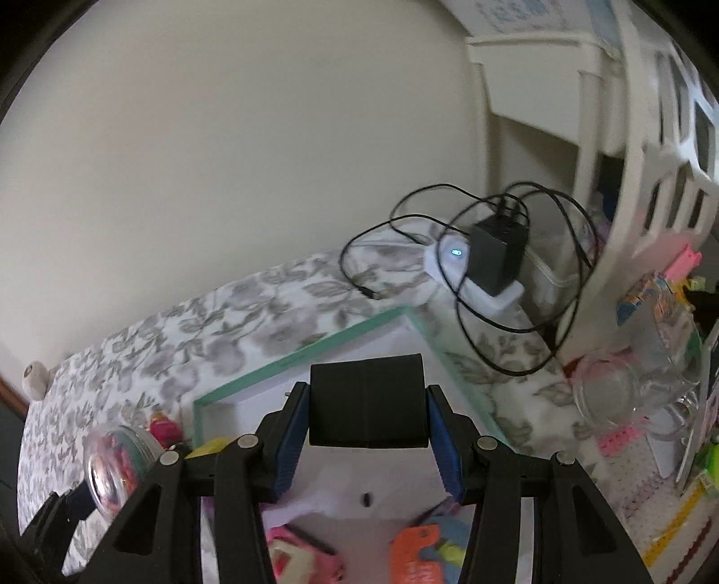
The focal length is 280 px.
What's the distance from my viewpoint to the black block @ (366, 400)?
11.2 cm
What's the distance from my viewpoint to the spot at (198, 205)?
32.8 cm
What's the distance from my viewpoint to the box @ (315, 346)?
24.5 cm
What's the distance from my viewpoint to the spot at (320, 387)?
11.8 cm
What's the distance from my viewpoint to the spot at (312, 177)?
34.7 cm
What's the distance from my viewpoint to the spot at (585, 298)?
16.8 cm
